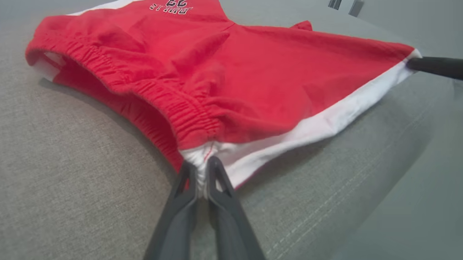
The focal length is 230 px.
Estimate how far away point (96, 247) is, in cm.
12.1
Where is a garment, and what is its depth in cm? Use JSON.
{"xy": [244, 67], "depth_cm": 22.5}
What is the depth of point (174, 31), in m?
0.251
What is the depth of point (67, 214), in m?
0.126
